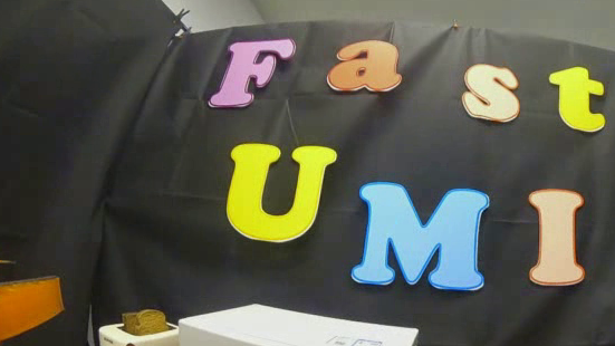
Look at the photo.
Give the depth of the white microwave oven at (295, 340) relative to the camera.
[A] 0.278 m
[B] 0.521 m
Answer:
B
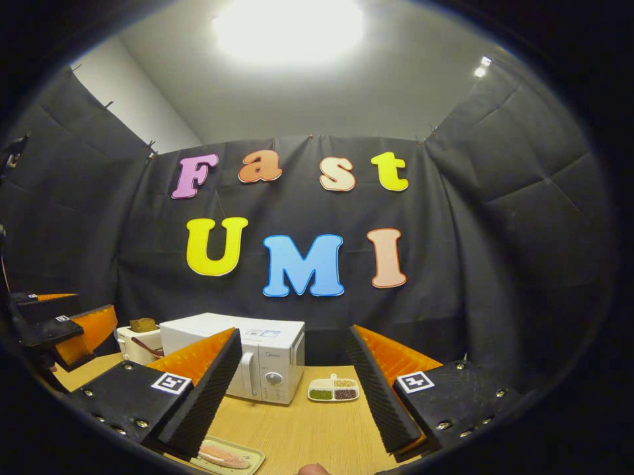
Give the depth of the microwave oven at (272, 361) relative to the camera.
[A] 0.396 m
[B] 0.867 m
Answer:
A
